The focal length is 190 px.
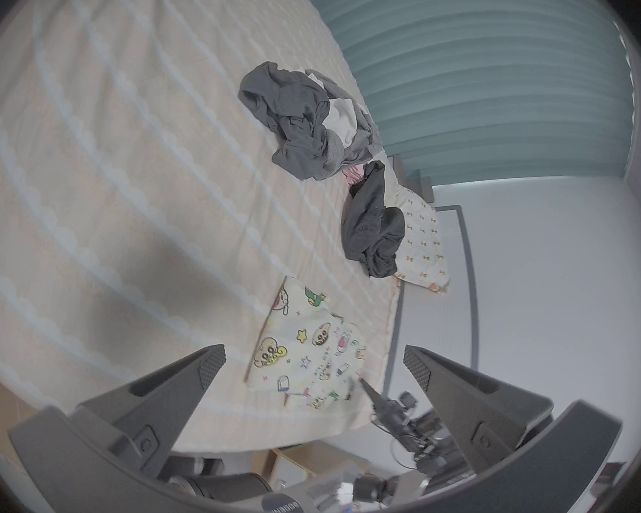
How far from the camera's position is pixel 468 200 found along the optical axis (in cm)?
124.8

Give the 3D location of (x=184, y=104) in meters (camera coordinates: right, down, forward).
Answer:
(-0.175, -0.198, 0.172)

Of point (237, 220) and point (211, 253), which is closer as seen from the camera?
point (211, 253)

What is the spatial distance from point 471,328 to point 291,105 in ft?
3.851

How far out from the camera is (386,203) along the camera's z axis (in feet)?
3.009

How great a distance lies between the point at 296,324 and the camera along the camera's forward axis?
0.291 metres

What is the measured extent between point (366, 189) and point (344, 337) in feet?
1.294

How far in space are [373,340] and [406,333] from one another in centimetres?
38.8

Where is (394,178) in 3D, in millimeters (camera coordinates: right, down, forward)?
(492, -517, 1174)

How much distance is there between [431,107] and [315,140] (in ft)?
4.142

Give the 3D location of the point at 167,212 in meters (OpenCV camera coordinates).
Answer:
(-0.168, -0.049, 0.171)

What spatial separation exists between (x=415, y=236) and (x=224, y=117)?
1.070 meters

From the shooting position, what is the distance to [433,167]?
1430 mm

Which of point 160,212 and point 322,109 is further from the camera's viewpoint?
point 322,109

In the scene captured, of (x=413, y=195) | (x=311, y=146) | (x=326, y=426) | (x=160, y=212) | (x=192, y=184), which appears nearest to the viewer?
(x=160, y=212)

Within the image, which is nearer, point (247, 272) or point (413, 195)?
point (247, 272)

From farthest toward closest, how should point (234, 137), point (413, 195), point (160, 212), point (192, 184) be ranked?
point (413, 195) → point (234, 137) → point (192, 184) → point (160, 212)

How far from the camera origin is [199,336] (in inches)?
7.66

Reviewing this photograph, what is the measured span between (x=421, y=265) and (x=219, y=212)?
3.286ft

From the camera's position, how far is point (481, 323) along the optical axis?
2.599ft

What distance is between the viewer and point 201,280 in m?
0.204

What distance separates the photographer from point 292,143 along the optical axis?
11.62 inches

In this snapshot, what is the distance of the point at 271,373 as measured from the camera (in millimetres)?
245
